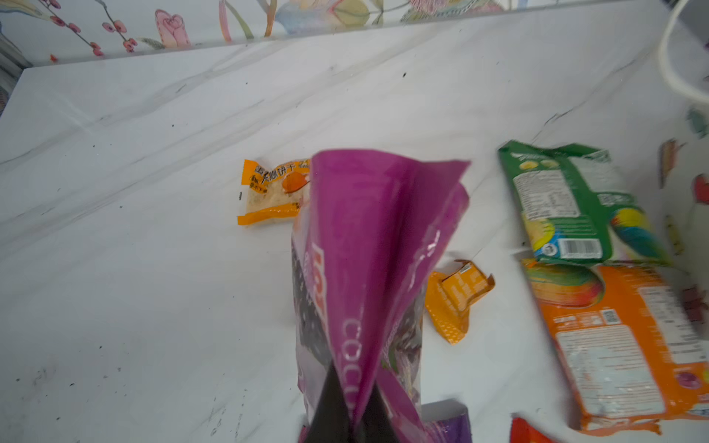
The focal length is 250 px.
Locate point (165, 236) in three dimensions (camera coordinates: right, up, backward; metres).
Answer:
(-0.224, -0.024, -0.300)

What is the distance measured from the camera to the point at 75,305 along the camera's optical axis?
27.3 cm

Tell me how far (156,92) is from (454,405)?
551mm

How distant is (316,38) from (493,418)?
53.2 cm

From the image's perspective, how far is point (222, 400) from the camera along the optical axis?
0.782ft

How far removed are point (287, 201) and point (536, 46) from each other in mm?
465

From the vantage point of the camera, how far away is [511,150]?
0.324m

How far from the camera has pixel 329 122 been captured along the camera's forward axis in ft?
1.174

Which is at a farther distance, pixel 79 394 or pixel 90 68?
pixel 90 68

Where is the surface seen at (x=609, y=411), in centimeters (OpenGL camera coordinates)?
(21.2, -15.1, -20.4)

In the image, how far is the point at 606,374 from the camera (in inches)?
8.35

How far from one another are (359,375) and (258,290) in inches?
9.18

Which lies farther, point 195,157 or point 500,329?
point 195,157

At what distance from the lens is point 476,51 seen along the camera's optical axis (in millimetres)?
405

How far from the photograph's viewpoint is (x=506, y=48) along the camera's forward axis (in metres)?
0.407

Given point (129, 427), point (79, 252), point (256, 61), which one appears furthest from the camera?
point (256, 61)

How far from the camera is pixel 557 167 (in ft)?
0.960

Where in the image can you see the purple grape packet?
[368, 237]
